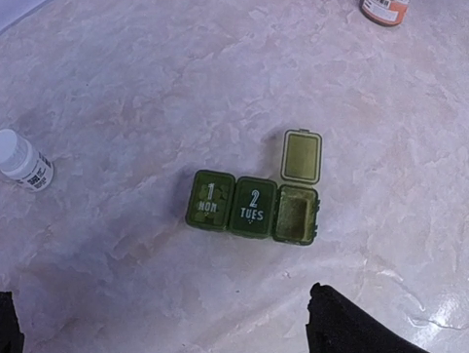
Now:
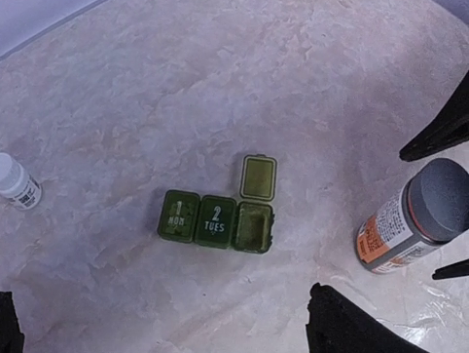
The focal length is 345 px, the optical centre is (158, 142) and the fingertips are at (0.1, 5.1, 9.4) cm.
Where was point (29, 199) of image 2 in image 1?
[39, 180]
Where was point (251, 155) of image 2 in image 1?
[293, 130]
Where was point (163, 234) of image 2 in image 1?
[192, 222]
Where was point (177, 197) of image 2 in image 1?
[209, 178]
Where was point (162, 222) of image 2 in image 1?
[190, 208]
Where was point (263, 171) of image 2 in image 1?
[306, 149]
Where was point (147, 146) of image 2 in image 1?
[173, 118]
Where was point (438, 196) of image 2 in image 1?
out of view
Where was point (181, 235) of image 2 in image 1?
[213, 223]
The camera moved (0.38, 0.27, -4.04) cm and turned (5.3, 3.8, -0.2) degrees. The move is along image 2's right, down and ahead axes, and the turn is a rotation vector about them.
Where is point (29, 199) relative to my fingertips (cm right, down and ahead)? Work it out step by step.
In image 1: (39, 180)
Lens distortion: too large to triangulate
Depth ≈ 29.7 cm
Right of the camera ≈ -11.8 cm
Down from the camera ≈ 5.2 cm
Offset = (right, down, depth) - fingertips = (-11.8, 5.2, 29.7) - (0.1, 5.1, 9.4) = (-11.9, 0.1, 20.3) cm
Between the fingers? no
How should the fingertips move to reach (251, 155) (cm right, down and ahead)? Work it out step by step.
In image 1: (293, 130)
Lens distortion: too large to triangulate
Depth ≈ 28.8 cm
Right of the camera ≈ 7.9 cm
Down from the camera ≈ 1.2 cm
Offset = (right, down, depth) - fingertips = (7.9, 1.2, 28.8) - (0.1, 5.1, 9.4) = (7.8, -3.9, 19.4) cm
Between the fingers? no
